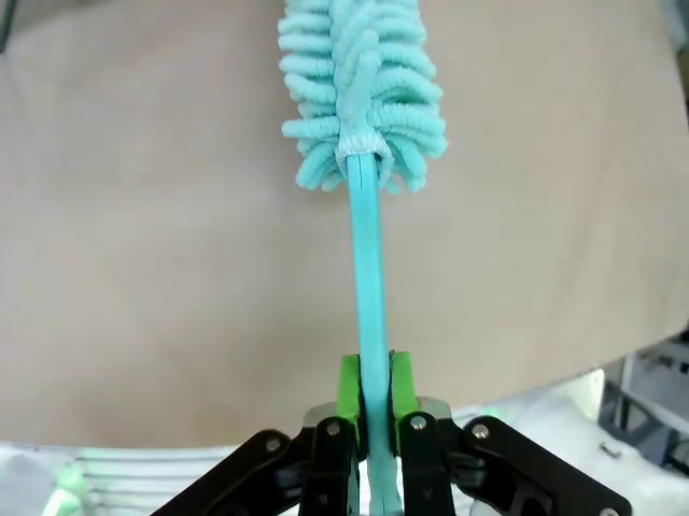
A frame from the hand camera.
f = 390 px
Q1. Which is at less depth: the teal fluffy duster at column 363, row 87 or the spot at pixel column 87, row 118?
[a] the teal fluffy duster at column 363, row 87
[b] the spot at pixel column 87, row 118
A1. a

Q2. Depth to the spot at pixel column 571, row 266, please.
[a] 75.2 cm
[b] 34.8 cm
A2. b

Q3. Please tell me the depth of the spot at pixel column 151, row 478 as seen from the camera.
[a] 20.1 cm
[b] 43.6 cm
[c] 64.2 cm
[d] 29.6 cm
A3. b

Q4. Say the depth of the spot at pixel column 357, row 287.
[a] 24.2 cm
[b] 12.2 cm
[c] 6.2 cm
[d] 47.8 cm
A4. b

